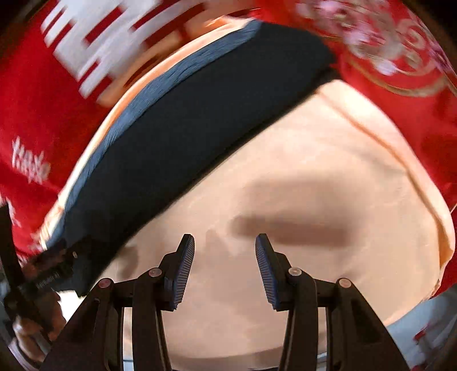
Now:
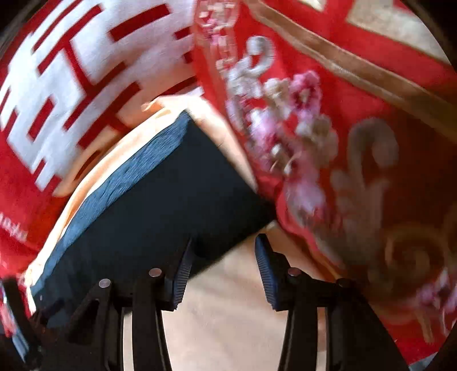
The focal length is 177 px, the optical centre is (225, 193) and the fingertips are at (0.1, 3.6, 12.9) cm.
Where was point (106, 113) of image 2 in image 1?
[176, 20]
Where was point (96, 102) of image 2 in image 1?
[169, 10]
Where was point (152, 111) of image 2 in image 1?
[215, 27]
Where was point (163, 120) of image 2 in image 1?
[228, 30]
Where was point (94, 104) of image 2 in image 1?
[166, 11]
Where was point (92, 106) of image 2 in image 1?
[165, 13]
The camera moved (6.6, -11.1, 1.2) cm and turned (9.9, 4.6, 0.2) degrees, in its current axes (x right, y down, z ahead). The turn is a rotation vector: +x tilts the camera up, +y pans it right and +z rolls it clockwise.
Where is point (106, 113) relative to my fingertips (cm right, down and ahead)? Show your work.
Match in image 1: (176, 20)
Lens distortion: too large to triangulate
Estimated depth: about 16.8 cm
Right of the camera: about -15.0 cm
Down from the camera: about -10.1 cm
From the fingertips = (right, down, depth) - fingertips = (-15.0, -10.1, 16.8) - (0.1, 3.6, 12.9) = (-15.1, -13.7, 3.9) cm
Would the fingertips close on that exact spot? no
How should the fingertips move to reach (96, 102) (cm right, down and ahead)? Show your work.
Match in image 1: (169, 10)
Lens distortion: too large to triangulate
Estimated depth: about 14.8 cm
Right of the camera: about -15.5 cm
Down from the camera: about -10.9 cm
From the fingertips = (right, down, depth) - fingertips = (-15.5, -10.9, 14.8) - (0.1, 3.6, 12.9) = (-15.6, -14.5, 1.9) cm
Would the fingertips close on that exact spot? no
